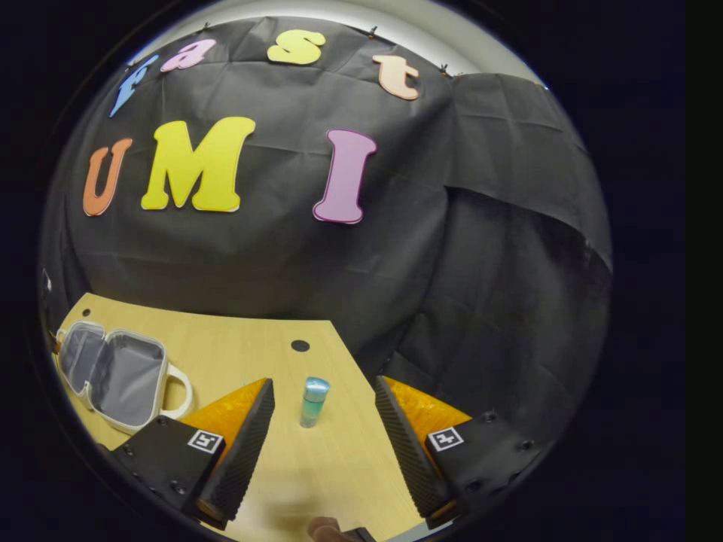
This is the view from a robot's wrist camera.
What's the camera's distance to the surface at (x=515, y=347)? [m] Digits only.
0.677

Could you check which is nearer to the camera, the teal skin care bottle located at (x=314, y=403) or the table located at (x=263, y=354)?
teal skin care bottle

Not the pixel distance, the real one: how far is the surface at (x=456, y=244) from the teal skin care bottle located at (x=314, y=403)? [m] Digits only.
0.789

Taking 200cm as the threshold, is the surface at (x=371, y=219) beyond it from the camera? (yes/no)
No

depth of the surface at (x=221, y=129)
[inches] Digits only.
20.0

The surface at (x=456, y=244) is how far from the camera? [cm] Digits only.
89.3

